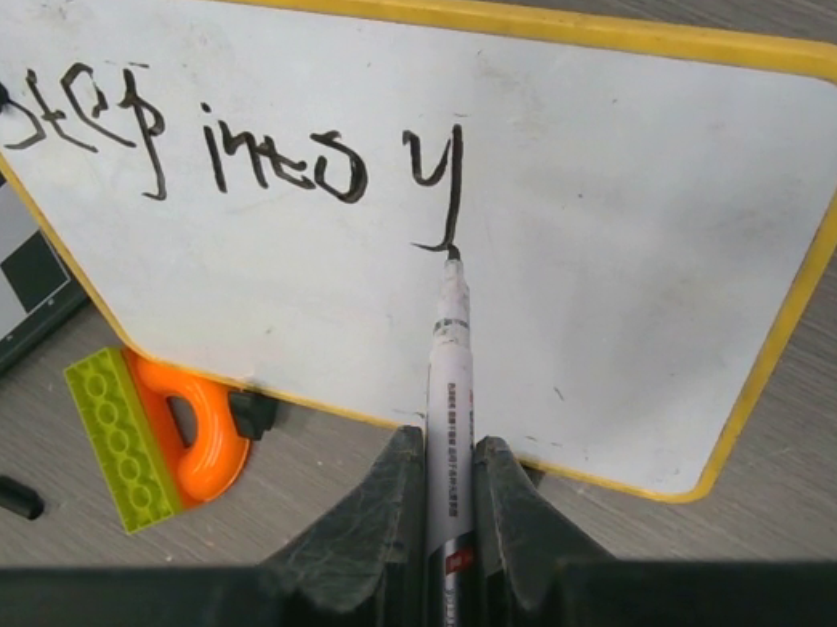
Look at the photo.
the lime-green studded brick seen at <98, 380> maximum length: 0.096 m.
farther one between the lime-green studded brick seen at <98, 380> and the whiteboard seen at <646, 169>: The lime-green studded brick.
